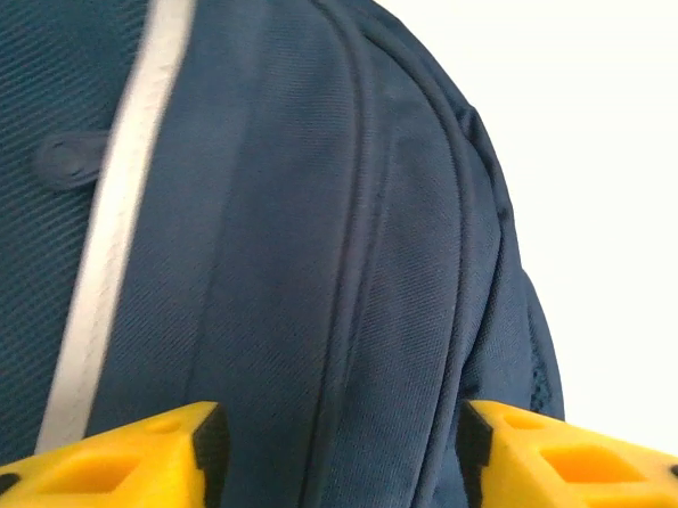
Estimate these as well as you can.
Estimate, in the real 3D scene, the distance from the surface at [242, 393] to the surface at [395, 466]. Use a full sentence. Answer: The estimated distance from the surface at [395, 466] to the surface at [242, 393] is 45 mm.
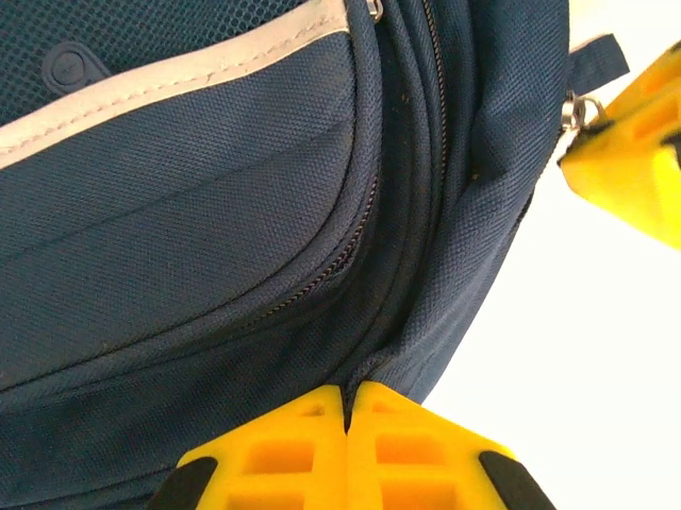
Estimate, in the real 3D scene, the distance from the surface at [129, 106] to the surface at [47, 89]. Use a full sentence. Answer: The estimated distance from the surface at [47, 89] to the surface at [129, 106] is 16 mm.
